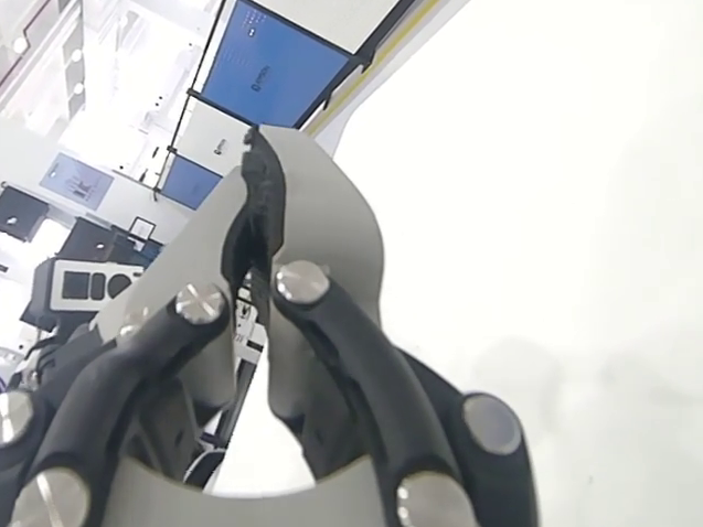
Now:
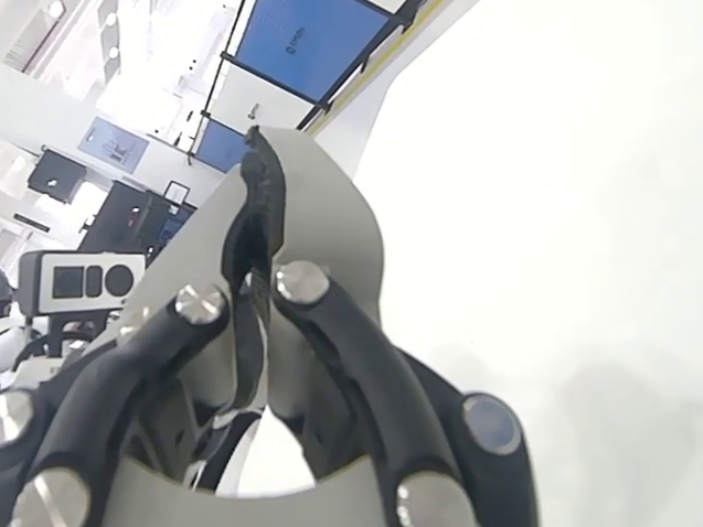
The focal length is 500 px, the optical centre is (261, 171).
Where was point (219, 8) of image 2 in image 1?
[185, 46]
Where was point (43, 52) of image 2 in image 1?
[5, 87]
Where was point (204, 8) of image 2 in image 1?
[170, 46]
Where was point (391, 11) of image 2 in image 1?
[351, 51]
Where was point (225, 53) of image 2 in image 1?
[192, 90]
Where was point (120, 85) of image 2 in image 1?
[84, 121]
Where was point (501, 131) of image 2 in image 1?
[449, 158]
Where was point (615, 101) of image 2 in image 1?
[541, 130]
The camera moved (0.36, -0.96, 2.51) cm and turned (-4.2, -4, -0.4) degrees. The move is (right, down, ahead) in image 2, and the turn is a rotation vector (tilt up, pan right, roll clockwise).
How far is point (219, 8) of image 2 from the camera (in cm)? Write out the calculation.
In image 1: (185, 46)
Lens distortion: small
Corrected for the turn = (185, 46) rotated by (4.2, 4, 0.4) degrees = (220, 7)
Parallax in x = 220 - 219 = 1 px, too small to triangulate
Depth ~ 843.6 cm
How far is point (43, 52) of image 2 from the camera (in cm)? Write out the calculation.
In image 1: (5, 87)
Lens distortion: small
Corrected for the turn = (5, 87) rotated by (4.2, 4, 0.4) degrees = (45, 51)
Parallax in x = 45 - 43 = 2 px, too small to triangulate
Depth ~ 811.0 cm
